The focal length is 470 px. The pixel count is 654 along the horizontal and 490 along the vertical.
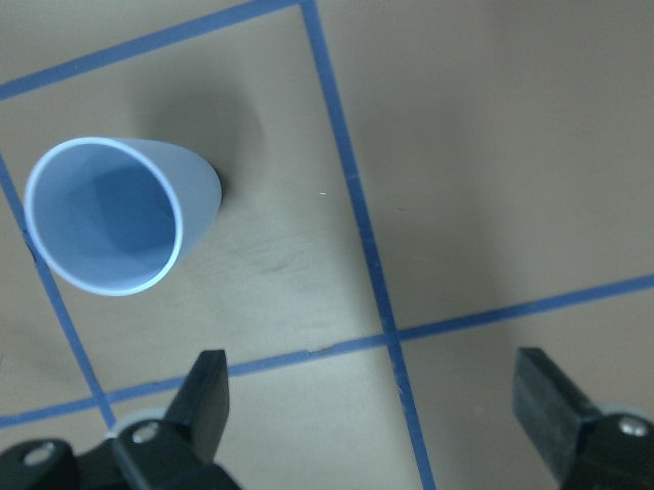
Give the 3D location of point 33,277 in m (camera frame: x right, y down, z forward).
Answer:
(-0.249, 0.028, 0.393)

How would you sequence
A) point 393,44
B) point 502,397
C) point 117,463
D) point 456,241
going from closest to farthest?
point 117,463
point 393,44
point 456,241
point 502,397

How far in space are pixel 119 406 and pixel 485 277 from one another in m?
0.329

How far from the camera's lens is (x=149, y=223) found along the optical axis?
13.57 inches

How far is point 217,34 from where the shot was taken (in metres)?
0.339

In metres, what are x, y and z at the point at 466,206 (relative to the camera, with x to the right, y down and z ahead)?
(0.102, -0.028, 0.358)

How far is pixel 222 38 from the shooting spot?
34.0 centimetres

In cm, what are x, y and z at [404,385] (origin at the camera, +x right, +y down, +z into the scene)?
(6.0, 11.7, 39.0)

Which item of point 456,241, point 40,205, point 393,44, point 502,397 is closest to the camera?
point 40,205

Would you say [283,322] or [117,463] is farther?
[283,322]

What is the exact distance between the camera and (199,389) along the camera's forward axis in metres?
0.119

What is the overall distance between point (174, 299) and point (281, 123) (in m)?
0.168

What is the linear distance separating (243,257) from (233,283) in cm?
2.3

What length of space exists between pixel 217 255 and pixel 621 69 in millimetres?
328

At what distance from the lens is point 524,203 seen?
355mm

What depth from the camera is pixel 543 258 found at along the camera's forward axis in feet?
1.190

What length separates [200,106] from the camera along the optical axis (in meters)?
0.353

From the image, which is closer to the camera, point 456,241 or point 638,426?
point 638,426

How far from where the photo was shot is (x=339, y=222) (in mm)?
366

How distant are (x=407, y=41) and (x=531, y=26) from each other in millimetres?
87

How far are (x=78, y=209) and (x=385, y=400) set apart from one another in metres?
0.273

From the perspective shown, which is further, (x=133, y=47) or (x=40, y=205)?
(x=133, y=47)

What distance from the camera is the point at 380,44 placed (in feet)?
1.111
